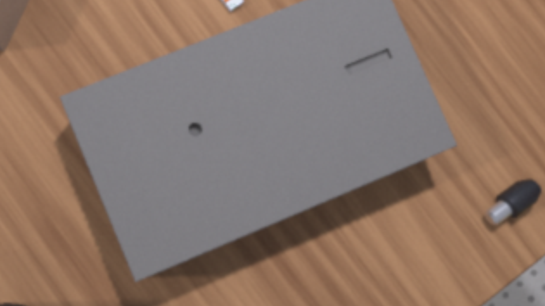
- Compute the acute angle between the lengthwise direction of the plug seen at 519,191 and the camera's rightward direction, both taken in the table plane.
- 36 deg.
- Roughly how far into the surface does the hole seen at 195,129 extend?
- 0.6 centimeters.
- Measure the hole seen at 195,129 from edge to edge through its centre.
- 0.8 centimeters.
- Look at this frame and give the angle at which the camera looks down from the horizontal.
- 78 deg.
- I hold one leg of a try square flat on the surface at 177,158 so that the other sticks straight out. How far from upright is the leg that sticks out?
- 0 deg.
